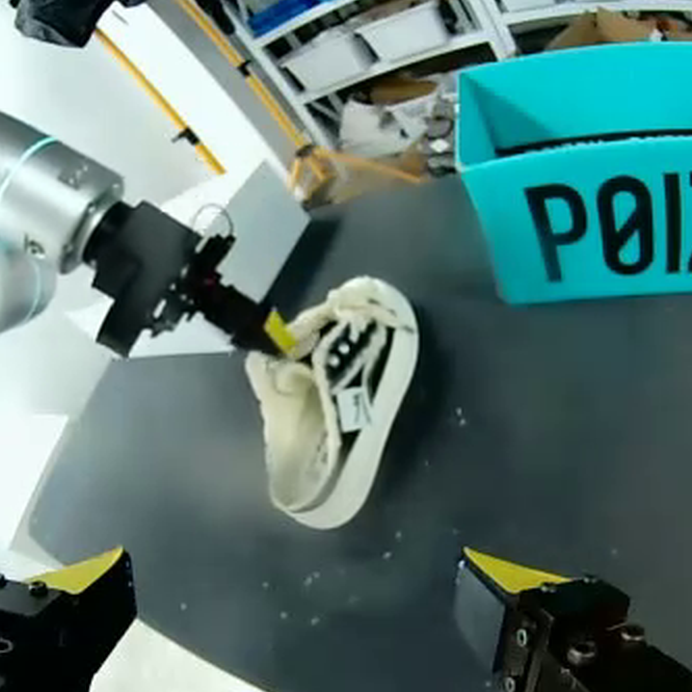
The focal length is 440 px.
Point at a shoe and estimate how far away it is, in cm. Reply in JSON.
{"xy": [329, 400], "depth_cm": 34.3}
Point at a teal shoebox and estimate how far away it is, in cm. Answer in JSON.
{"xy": [555, 156], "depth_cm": 23.8}
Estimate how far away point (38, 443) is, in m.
1.233
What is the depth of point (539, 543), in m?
0.262
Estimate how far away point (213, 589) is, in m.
0.398
